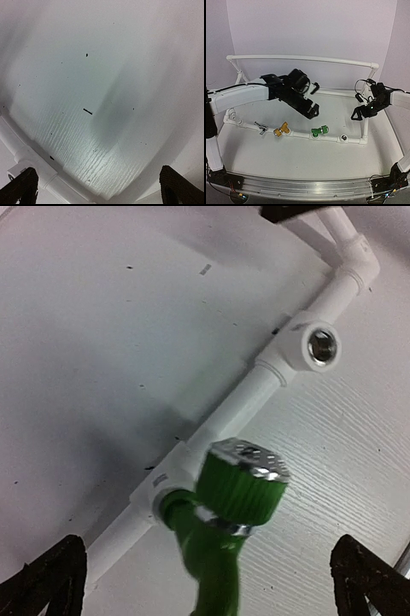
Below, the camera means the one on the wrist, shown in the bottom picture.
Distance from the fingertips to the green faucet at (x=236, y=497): 1 inch.
